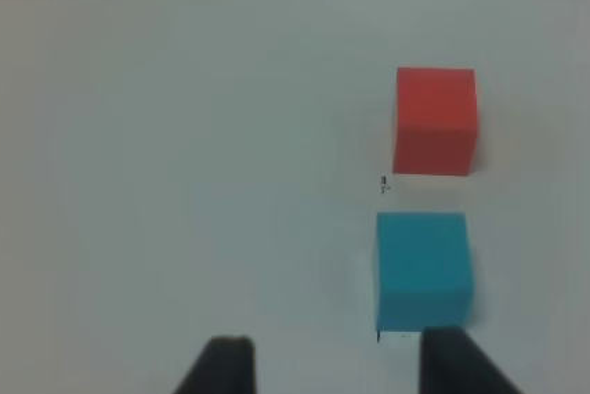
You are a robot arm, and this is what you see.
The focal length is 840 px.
In top-left-origin pixel coordinates, would checking whether the y of the blue block at <424, 257> exceeds the y of the red cube at <435, 108> return true?
Answer:
yes
Suppose a check flags an error unless the red cube at <435, 108> sits right of the gripper from the camera's view. Would the check pass?
Answer:
yes
